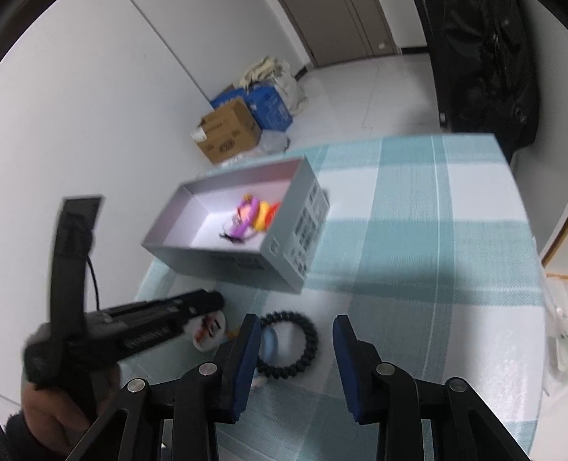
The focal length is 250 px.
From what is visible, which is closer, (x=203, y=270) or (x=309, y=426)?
(x=309, y=426)

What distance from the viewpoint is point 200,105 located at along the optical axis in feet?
3.830

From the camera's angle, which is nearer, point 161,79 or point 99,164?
point 99,164

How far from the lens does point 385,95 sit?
121.4cm

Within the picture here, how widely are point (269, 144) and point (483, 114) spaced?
0.975 meters

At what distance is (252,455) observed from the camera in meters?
0.118

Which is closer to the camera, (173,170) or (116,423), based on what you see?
(116,423)

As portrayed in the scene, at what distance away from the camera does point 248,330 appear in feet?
0.307

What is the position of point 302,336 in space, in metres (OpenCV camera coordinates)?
(0.013, 0.077, 0.168)

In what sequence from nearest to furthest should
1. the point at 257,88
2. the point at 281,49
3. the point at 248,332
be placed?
1. the point at 248,332
2. the point at 257,88
3. the point at 281,49

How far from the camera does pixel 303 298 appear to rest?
188 millimetres

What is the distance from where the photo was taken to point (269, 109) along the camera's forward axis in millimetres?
1235

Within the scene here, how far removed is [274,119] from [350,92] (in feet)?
1.911

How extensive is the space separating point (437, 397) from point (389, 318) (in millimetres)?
98

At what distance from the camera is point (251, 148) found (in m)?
1.115

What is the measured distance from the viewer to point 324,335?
16.0 centimetres

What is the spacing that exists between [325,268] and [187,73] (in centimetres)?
137.1

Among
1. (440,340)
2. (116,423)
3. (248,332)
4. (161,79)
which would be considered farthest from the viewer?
(161,79)

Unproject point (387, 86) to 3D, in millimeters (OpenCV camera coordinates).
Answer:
(635, -937, 1282)

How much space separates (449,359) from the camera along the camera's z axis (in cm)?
10.8

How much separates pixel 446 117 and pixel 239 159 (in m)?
0.926

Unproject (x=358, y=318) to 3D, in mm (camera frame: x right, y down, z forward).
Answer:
(51, 60, 157)

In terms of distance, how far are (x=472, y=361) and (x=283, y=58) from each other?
237.3 cm
